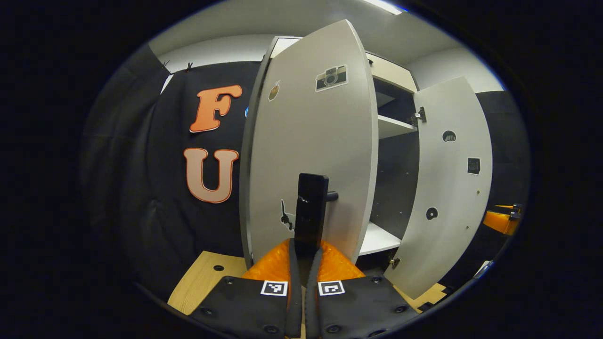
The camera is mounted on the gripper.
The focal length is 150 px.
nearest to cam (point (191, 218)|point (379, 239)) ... Point (379, 239).
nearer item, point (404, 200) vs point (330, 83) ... Point (330, 83).
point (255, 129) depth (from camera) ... 30 cm.
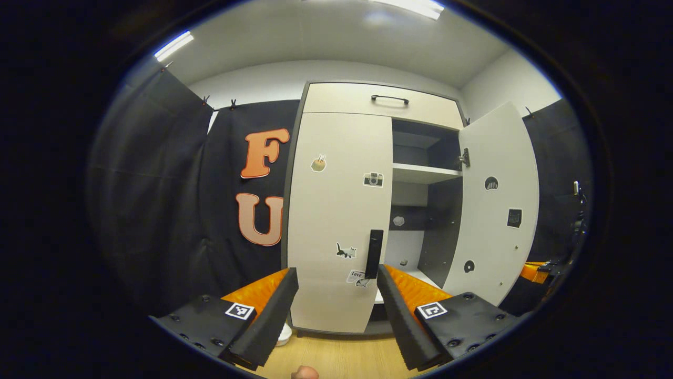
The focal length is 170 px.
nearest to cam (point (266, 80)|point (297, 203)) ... Point (297, 203).
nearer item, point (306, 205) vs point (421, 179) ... Point (306, 205).
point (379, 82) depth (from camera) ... 45 cm.
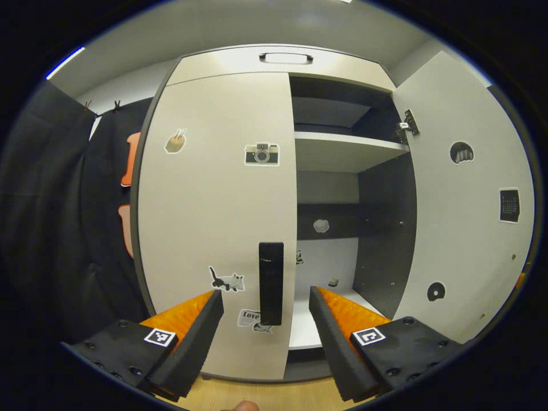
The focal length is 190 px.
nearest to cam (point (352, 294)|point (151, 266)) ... Point (151, 266).
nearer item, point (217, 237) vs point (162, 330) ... Point (162, 330).
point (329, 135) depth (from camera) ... 29 cm.
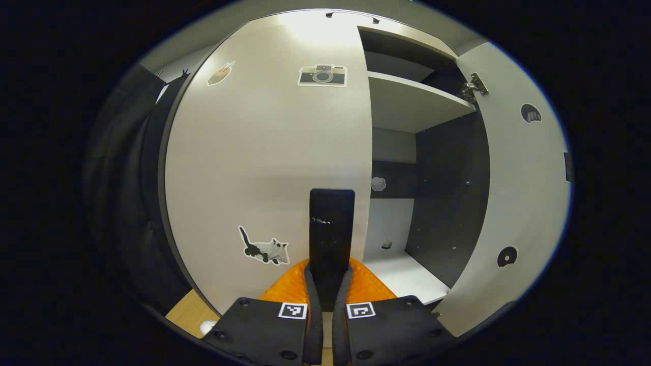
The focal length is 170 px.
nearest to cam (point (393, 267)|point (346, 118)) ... Point (346, 118).
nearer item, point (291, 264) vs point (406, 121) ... Point (291, 264).
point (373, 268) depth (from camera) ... 39 cm.
